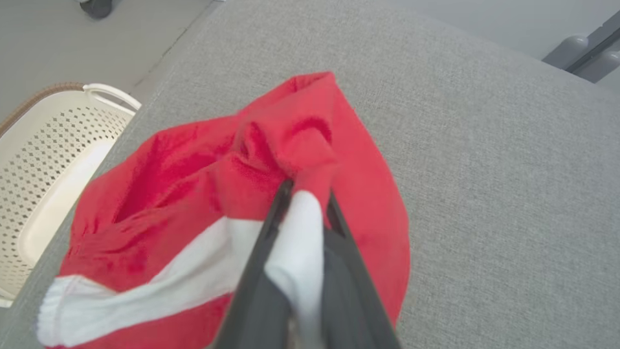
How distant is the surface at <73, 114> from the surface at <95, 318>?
The distance is about 54.5 cm.

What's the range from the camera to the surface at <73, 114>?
Roughly 53.6 cm.

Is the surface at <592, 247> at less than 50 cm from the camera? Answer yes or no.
Yes

